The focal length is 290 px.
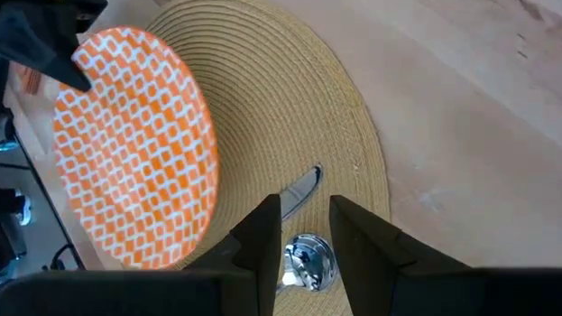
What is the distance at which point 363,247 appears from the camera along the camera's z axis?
0.248 ft

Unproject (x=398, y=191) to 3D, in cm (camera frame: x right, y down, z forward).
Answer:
(7.5, 2.2, 18.8)

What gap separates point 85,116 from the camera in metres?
0.277

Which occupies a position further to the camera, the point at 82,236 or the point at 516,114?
the point at 82,236

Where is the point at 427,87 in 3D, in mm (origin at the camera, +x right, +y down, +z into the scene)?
(87, -42, 175)

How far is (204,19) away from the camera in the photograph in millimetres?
267

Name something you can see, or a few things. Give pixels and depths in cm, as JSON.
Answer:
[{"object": "spoon", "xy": [304, 261], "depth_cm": 20.7}, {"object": "knife blade", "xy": [300, 190], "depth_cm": 22.6}]

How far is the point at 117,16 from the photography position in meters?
0.340

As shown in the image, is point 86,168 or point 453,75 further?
point 86,168

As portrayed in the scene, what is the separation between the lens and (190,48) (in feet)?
0.915

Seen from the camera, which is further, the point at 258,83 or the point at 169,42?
the point at 169,42

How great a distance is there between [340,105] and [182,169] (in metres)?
0.130

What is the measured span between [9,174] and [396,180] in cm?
73.9

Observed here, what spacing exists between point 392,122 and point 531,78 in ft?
0.232

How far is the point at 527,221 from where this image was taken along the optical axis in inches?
6.05

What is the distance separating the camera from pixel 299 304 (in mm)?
233

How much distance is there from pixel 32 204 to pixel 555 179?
0.710 m

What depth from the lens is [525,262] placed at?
0.155 meters
